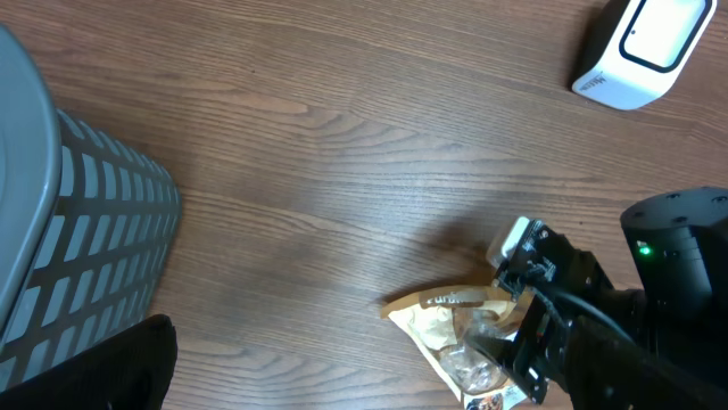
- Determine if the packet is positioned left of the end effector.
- No.
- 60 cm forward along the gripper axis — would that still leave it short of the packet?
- No.
